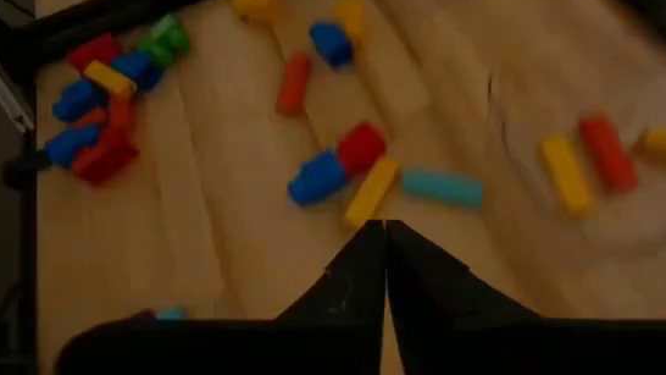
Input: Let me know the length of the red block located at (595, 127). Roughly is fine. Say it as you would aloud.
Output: three inches
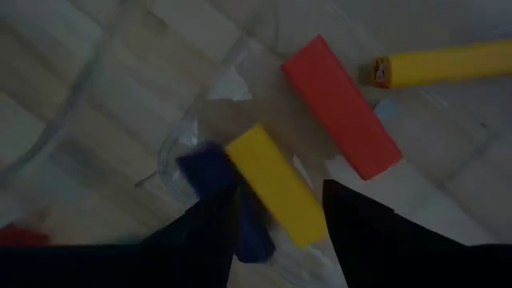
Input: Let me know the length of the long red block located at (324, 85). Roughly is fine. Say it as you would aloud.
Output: three inches
